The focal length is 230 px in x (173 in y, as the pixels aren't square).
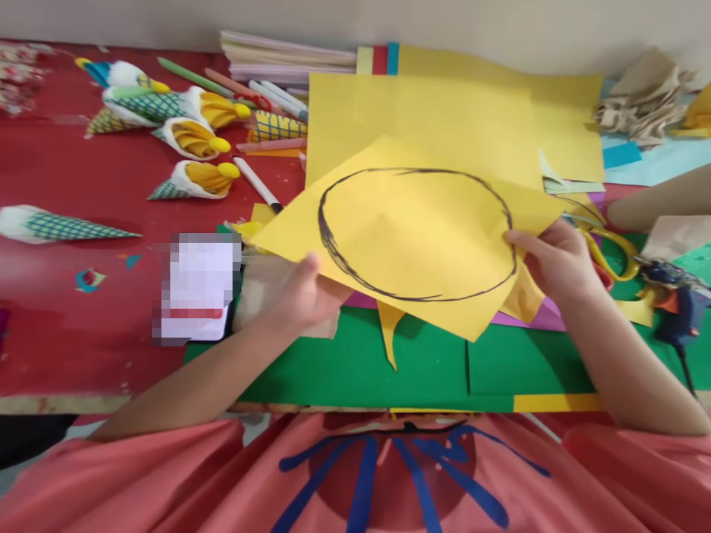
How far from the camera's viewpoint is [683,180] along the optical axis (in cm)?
19.5

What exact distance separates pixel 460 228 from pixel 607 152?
295 mm

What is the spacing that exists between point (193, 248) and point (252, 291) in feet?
0.301

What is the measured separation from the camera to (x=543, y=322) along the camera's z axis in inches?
9.49

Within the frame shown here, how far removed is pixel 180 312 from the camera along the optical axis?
30.5 centimetres

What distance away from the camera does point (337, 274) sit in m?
0.200

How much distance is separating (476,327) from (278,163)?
354 mm

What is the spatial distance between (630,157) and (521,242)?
0.926ft

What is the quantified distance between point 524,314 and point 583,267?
0.101m

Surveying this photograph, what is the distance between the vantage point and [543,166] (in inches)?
10.51

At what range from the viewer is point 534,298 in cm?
24.8

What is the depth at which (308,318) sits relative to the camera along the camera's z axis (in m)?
0.226

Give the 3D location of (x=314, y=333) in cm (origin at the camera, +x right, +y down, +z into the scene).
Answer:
(-4.4, 10.3, 28.1)

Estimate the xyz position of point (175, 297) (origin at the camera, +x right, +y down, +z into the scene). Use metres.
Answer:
(-0.198, 0.047, 0.304)

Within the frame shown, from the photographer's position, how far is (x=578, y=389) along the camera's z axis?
23.0cm

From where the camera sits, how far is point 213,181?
0.989 feet

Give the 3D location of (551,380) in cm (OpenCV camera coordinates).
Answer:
(23.2, 18.0, 23.6)
